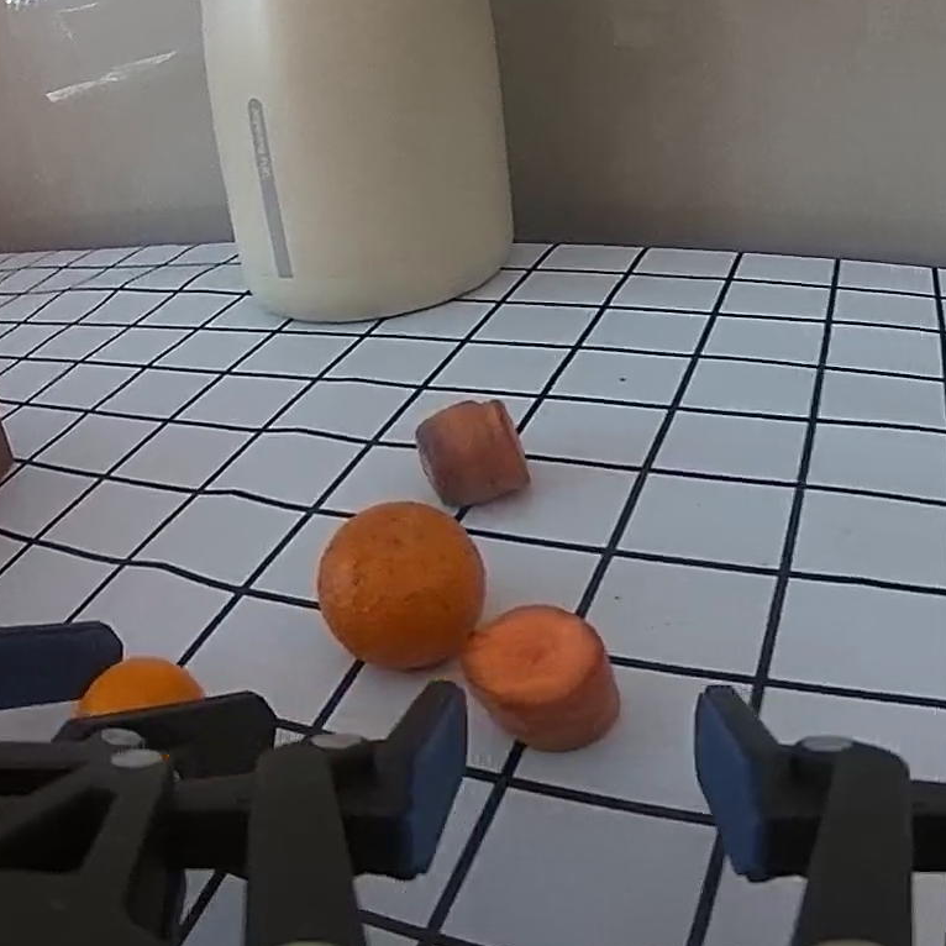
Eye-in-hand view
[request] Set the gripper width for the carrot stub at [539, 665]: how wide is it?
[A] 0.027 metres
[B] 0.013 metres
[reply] A
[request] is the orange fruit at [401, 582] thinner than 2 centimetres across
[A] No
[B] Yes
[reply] A
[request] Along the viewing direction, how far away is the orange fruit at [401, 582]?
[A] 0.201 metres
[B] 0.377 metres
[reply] A
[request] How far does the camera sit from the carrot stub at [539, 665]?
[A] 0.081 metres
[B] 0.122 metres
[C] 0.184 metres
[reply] C
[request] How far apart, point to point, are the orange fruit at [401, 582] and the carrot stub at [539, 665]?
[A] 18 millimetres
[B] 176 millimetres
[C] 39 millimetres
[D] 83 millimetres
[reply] C
